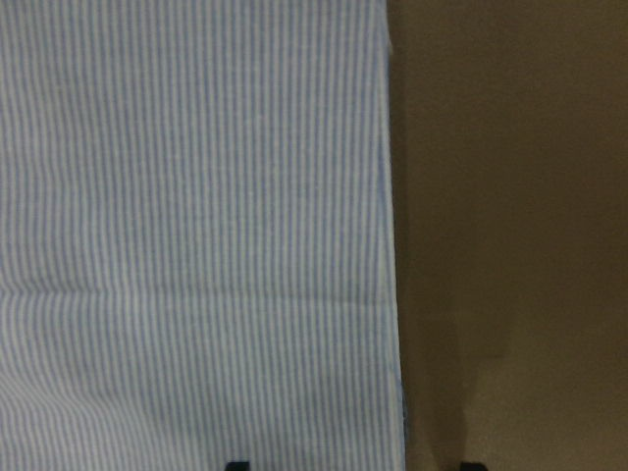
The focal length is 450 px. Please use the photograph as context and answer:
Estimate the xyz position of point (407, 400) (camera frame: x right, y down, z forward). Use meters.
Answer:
(0.030, 0.054, 0.146)

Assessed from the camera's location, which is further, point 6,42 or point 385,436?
point 385,436

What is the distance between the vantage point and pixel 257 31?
124mm

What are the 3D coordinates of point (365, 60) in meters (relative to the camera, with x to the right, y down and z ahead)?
(0.014, -0.048, 0.124)

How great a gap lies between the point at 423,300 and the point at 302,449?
0.063 m

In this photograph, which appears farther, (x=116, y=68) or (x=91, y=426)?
(x=91, y=426)

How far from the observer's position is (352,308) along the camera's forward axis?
0.139m

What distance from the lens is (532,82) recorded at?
0.127 m

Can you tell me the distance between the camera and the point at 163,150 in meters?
0.131

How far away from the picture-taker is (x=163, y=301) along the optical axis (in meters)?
0.139

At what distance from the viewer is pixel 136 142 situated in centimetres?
13.1

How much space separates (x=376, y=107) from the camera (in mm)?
127

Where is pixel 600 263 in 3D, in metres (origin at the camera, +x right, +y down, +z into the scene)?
(0.086, 0.009, 0.137)

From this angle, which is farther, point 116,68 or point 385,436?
point 385,436

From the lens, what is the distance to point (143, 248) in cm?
13.7

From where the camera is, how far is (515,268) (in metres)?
0.137

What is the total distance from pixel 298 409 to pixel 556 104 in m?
0.120

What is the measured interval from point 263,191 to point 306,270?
0.027m

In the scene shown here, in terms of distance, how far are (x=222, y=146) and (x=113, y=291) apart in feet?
0.184

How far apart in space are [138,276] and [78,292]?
0.78 inches

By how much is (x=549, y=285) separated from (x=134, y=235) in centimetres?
12.6
